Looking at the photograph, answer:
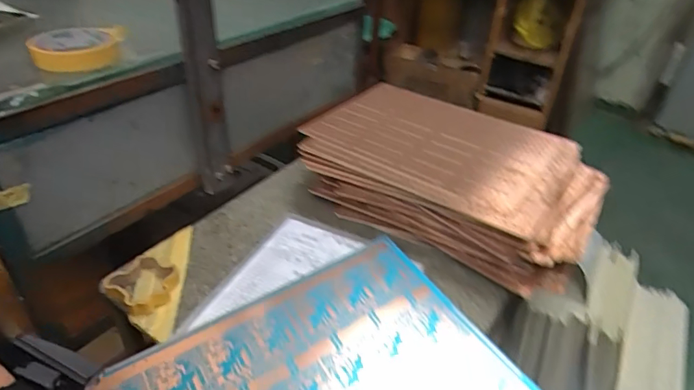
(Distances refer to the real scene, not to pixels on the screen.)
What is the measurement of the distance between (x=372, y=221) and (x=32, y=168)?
420mm

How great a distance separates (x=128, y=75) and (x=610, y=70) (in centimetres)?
219.5

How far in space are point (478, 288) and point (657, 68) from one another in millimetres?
1949

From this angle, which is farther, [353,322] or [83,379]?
[353,322]

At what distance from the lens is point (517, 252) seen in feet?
1.853

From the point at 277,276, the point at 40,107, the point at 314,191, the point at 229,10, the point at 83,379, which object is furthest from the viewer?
the point at 229,10

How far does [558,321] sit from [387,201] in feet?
1.332

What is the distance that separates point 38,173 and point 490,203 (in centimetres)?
50.1

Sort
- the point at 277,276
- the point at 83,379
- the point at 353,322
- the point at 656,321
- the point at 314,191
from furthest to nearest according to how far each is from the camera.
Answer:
the point at 656,321 > the point at 314,191 > the point at 277,276 > the point at 353,322 > the point at 83,379

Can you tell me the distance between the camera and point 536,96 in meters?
1.897

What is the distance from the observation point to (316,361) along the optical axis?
486 mm

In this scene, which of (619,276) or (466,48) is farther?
(466,48)

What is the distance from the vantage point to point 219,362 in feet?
1.583

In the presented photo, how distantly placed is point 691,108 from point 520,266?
6.092 feet

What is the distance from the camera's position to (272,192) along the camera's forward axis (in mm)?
740

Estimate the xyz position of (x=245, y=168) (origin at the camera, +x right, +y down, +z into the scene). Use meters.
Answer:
(-0.236, -0.062, 1.070)

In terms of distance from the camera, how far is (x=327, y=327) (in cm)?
52.0

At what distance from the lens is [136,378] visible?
471mm

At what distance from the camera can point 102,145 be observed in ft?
1.616

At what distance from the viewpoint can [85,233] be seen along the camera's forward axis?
0.537 m

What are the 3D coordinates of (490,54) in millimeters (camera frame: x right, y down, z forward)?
(608, -600, 1960)

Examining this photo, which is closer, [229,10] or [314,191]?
[314,191]

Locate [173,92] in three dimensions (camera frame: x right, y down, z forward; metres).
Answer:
(-0.211, -0.125, 0.562)
